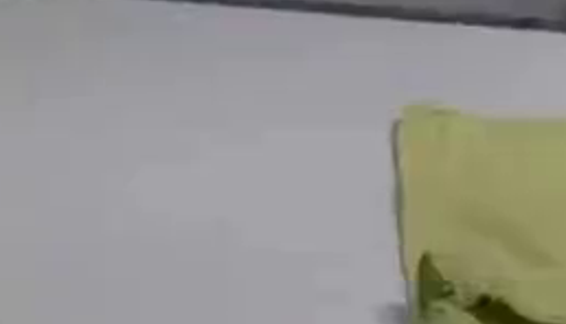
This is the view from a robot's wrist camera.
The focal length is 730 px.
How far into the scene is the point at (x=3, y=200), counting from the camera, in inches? 13.6
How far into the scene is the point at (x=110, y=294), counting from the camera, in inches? 11.1
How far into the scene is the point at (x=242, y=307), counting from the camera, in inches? 10.8
